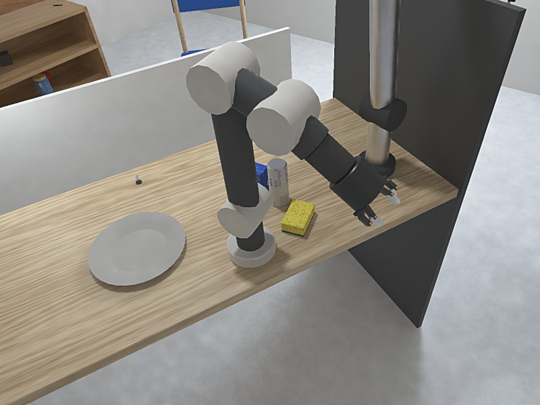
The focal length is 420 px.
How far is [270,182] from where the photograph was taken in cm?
111.3

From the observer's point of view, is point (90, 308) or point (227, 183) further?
point (90, 308)

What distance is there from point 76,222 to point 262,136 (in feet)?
2.42

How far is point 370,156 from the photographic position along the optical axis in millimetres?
1195

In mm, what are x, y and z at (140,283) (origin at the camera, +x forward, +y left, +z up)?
(987, 305, -189)

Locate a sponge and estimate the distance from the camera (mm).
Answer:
(298, 218), 1080 mm

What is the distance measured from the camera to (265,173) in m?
1.17

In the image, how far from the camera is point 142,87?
5.149 feet

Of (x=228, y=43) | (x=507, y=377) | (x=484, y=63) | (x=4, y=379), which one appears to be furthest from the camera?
(x=507, y=377)

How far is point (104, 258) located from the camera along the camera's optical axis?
106.4cm

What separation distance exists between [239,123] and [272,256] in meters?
0.39

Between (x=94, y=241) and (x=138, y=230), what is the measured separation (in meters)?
0.11

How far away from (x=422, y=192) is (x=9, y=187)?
1.44 metres

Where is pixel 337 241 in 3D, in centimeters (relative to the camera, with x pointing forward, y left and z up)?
(105.9, -17.1, -9.8)

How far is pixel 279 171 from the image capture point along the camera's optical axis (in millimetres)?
1074

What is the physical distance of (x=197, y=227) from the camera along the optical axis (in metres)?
1.13

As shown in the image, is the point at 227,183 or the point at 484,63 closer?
the point at 227,183

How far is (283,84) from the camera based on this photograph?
0.70 metres

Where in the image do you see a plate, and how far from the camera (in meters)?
(136,248), 1.086 meters

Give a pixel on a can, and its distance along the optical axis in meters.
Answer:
(278, 181), 1.097 meters
